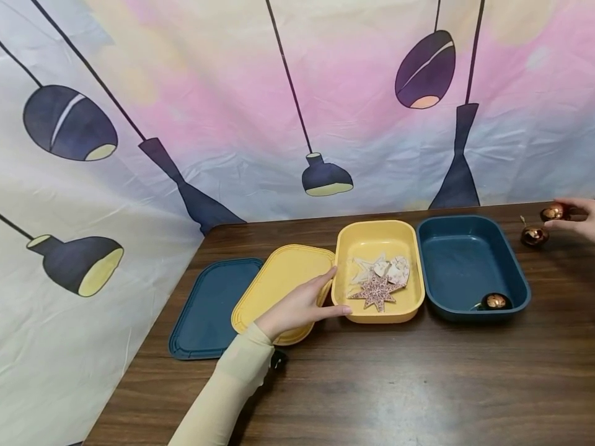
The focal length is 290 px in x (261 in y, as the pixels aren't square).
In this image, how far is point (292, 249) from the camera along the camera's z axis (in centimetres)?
69.5

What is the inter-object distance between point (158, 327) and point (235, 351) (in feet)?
0.966

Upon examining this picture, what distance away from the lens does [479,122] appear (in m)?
0.501

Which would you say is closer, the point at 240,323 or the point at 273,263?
the point at 240,323

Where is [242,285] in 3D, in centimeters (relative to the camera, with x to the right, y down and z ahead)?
(-11.5, 14.8, 65.4)

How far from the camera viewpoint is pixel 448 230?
59.0cm

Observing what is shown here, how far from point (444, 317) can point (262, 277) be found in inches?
14.90

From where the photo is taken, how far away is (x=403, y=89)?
1.511ft

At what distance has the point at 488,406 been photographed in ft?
1.233

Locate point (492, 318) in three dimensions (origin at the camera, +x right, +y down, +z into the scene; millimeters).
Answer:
(336, 185, 459)

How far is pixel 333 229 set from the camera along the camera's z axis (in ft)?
2.443

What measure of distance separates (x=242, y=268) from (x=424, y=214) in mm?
466

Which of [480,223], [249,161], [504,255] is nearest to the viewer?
[504,255]

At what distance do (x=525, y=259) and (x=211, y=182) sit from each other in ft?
2.333

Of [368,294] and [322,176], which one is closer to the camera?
[368,294]

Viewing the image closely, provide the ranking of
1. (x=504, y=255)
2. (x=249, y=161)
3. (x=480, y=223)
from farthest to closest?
(x=249, y=161), (x=480, y=223), (x=504, y=255)

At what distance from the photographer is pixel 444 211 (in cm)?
68.3

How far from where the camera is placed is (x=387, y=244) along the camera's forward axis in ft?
2.052

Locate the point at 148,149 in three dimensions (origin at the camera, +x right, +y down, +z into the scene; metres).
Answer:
(-0.280, -0.157, 0.614)

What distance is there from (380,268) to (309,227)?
0.256m

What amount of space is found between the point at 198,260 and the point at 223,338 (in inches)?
10.36

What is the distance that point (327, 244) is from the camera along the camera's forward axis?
2.298 ft
